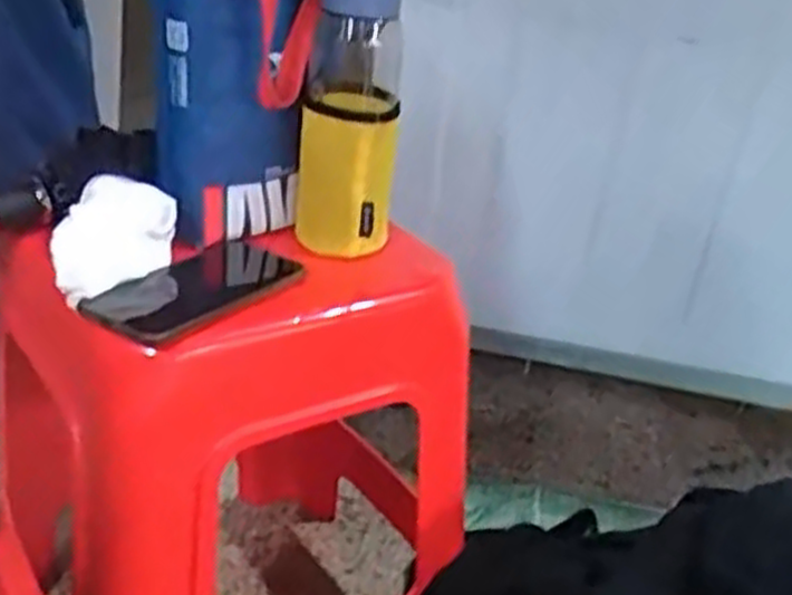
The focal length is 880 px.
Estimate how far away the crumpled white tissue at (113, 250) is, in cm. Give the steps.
Endpoints: (103, 174), (103, 293)
Actual size ≈ 8.3 cm
Size in the image = 293 − 174 = 119 px
Depth = focal length × actual size / size in the image = 880 × 8.3 / 119 = 61.4 cm
